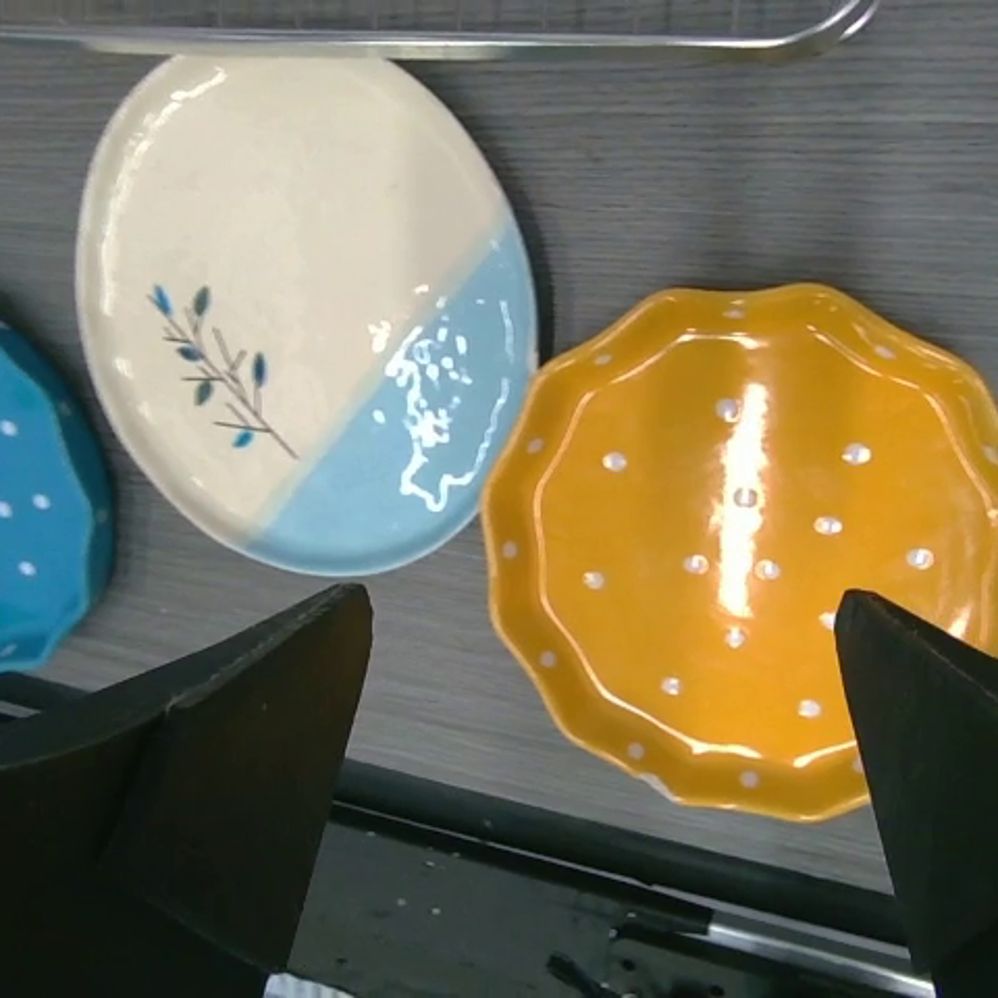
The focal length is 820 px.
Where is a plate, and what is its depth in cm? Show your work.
Pixel: (743, 458)
Edge pixels: (541, 691), (988, 398)
Apparent size = √((988 − 541)² + (691 − 398)²) = 534 px
Physical size ≈ 19.0 cm
Depth = focal length × physical size ÷ apparent size = 820 × 19.0 ÷ 534 = 29.2 cm
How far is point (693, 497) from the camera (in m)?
0.291
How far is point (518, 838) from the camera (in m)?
0.374
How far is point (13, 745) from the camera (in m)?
0.071
